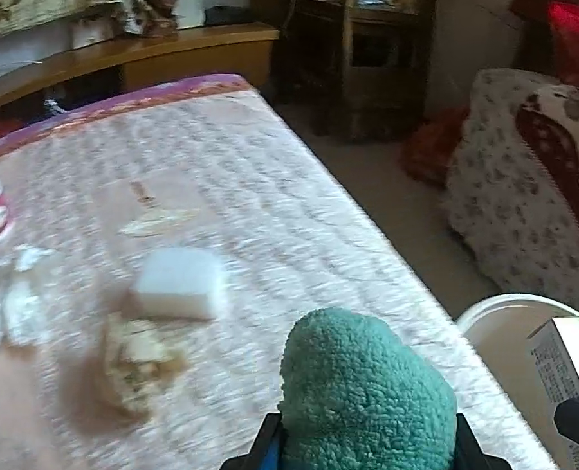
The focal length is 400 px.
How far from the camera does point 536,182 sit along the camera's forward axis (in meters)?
0.689

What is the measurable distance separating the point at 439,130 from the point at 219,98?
907 millimetres

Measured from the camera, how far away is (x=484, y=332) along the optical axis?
0.417 meters

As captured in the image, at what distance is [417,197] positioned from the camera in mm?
1202

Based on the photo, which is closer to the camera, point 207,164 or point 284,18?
point 207,164

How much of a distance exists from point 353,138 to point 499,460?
144.0 centimetres

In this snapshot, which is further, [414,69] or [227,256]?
[414,69]

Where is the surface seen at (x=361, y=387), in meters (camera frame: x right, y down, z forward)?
(0.017, 0.037, 0.091)

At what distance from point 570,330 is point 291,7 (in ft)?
5.549

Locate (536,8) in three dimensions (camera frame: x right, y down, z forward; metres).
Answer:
(0.845, -0.935, 1.106)

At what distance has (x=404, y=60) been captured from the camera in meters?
1.411

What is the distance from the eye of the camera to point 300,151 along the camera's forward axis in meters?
0.461

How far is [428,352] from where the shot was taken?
0.247 meters

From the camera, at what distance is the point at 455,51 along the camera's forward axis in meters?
1.360

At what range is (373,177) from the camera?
1.275 metres

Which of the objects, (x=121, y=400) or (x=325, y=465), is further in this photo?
(x=121, y=400)

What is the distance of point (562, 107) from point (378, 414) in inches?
30.44

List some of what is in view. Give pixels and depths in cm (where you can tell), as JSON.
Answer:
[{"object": "brownish wad", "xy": [137, 364], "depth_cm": 20.0}, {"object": "pink quilted cover", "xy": [246, 184], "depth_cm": 40.0}, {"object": "wooden chair", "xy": [375, 11], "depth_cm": 123.8}, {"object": "white sponge", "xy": [179, 284], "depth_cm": 25.4}, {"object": "crumpled tissue", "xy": [8, 300]}]
